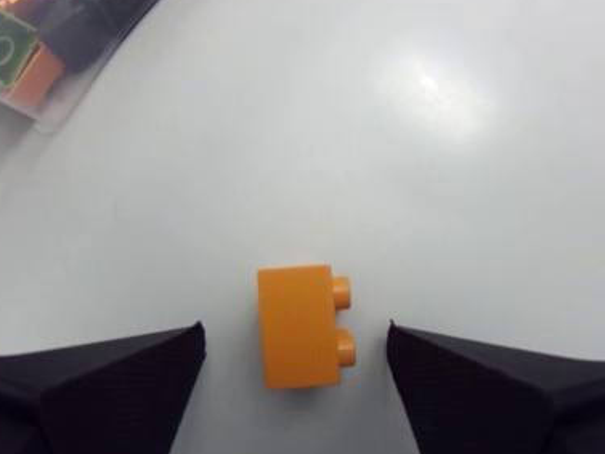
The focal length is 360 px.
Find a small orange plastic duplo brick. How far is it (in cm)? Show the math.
Position in the image: (297, 326)
Edge pixels: (301, 265), (310, 386)
Size in the image = sqrt((310 - 301)^2 + (386 - 265)^2) = 121 px
Real size ≈ 3.2 cm
Depth = focal length * real size / size in the image = 360 * 3.2 / 121 = 9.5 cm
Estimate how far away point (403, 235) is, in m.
0.122
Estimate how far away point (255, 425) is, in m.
0.115
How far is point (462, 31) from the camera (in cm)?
13.4
